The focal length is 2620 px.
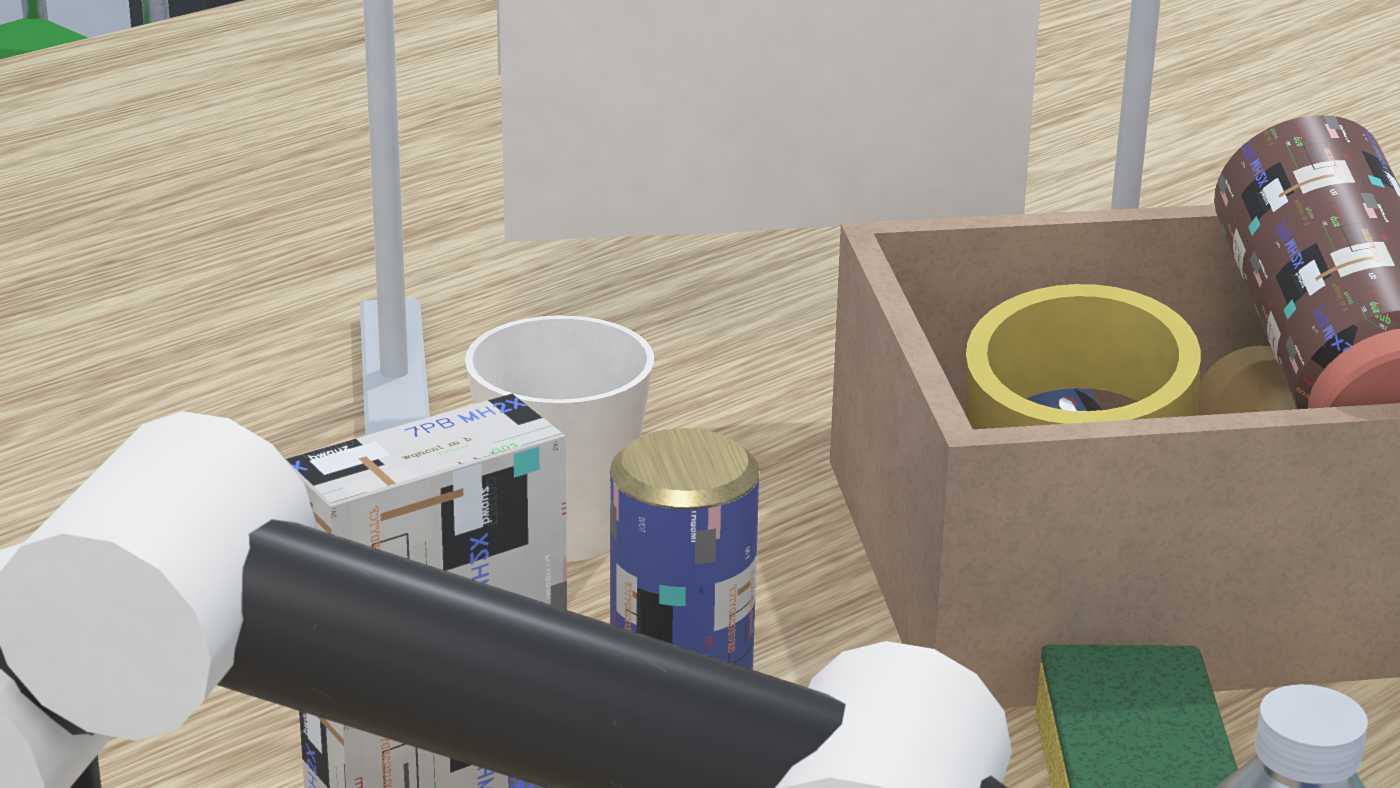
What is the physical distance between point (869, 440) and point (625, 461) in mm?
207

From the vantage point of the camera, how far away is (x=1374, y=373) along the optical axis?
99.7 cm

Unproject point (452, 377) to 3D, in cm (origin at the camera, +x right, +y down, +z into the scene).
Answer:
(-12.0, -0.8, 126.5)

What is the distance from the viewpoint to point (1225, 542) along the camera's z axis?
1008 mm

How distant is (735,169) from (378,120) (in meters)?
0.164

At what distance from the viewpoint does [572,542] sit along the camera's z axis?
1.113 m

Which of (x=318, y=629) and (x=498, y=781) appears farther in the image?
(x=498, y=781)

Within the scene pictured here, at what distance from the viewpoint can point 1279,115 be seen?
1.579 m

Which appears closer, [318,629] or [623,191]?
[318,629]

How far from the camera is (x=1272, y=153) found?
3.548ft

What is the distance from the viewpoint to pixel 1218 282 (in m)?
1.172

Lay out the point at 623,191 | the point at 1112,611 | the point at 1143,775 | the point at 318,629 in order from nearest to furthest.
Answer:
the point at 318,629 → the point at 1143,775 → the point at 1112,611 → the point at 623,191

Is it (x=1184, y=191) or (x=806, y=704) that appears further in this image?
(x=1184, y=191)

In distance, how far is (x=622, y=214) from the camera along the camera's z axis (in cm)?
120.5

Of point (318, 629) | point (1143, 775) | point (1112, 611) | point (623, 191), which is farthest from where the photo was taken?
point (623, 191)

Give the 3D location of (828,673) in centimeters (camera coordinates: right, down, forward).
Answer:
(3.5, 7.7, 71.9)

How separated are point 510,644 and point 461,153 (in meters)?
0.867

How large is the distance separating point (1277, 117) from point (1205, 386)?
470 mm

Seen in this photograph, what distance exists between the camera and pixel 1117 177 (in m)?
1.243

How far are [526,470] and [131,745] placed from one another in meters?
0.218

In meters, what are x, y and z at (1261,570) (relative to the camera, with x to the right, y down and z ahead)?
(0.218, 0.069, 1.017)

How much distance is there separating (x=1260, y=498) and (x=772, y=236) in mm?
466

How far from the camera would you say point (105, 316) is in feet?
4.320
